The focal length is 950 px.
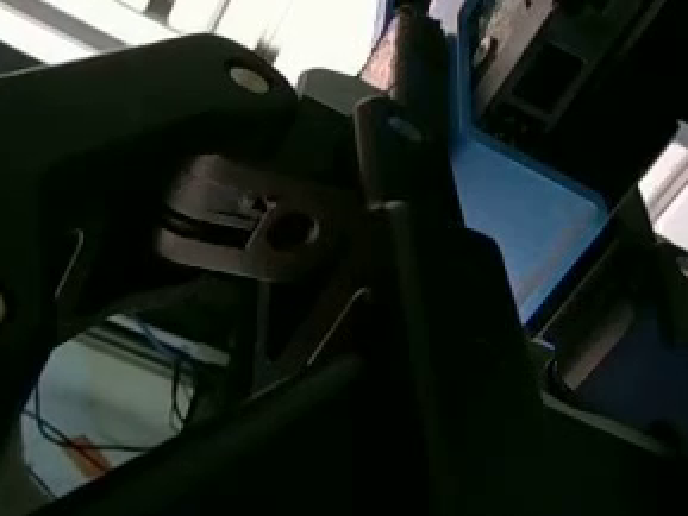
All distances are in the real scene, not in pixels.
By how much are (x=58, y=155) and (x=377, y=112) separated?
4.0 cm

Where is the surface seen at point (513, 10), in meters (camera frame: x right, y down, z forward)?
(0.025, -0.036, 0.134)

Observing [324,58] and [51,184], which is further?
[324,58]

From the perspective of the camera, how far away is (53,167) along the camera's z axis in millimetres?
87

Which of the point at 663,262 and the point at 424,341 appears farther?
the point at 663,262

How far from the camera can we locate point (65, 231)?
91 mm

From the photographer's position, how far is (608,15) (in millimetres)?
116

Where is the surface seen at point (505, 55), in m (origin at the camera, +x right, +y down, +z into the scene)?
(0.022, -0.028, 0.127)

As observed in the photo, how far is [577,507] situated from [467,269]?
0.027 meters

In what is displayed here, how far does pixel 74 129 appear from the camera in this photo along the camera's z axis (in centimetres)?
9.1

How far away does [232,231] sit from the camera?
4.24 inches

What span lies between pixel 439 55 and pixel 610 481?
7.8 cm

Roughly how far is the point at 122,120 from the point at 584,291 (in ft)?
0.229

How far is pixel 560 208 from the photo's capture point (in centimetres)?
12.7

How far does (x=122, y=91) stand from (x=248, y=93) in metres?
0.015

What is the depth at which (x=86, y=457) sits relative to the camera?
4.912 ft

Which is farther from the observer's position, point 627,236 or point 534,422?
point 627,236

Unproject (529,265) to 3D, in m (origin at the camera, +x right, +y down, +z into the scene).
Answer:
(0.026, 0.001, 0.133)

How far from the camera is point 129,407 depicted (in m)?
1.433

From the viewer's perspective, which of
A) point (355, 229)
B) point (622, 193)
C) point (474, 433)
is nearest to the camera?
point (474, 433)

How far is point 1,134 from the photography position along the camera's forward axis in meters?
0.087

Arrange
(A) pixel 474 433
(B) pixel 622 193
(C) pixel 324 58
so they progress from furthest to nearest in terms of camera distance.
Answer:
(C) pixel 324 58
(B) pixel 622 193
(A) pixel 474 433
